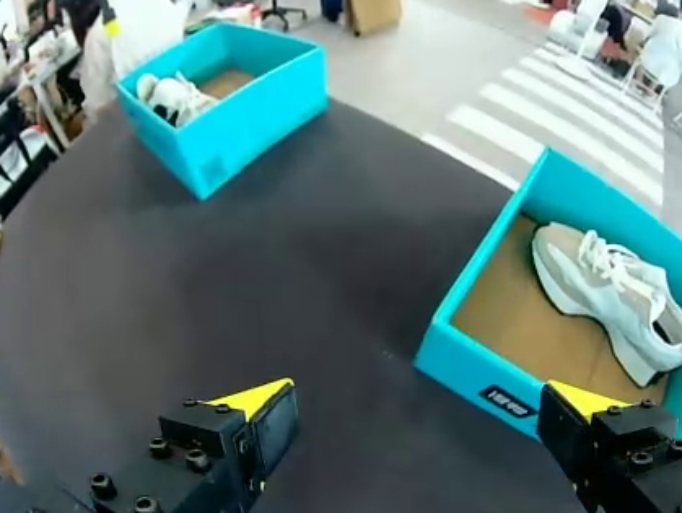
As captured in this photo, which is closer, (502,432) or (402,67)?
(502,432)

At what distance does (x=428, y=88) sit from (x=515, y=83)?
0.73 meters

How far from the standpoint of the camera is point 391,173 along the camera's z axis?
0.54 m

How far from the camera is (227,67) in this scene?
0.76m

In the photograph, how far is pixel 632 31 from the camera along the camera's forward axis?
2.61m

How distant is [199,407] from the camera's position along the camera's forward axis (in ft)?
0.28

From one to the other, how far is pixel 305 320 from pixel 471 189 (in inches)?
12.87

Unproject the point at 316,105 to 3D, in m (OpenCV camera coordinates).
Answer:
(-0.057, -0.285, 0.610)

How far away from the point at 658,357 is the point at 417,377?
0.31 meters

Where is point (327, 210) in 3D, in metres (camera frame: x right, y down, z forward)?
(-0.020, -0.067, 0.507)

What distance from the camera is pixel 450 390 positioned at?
0.36 metres

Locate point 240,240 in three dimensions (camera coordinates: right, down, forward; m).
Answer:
(-0.150, -0.024, 0.490)

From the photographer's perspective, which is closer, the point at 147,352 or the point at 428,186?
the point at 147,352

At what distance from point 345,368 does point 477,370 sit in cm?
16.4

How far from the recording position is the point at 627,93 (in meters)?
2.18

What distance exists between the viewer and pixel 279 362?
1.298 feet

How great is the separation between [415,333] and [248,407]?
1.093 feet

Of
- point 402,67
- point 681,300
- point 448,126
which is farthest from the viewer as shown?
point 402,67

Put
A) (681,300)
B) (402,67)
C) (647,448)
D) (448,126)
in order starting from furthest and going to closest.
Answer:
(402,67)
(448,126)
(681,300)
(647,448)

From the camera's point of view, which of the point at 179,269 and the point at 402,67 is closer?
the point at 179,269

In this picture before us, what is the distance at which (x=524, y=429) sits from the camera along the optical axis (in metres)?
0.31

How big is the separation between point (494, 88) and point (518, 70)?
0.50 m

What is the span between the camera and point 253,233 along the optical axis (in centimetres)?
49.5
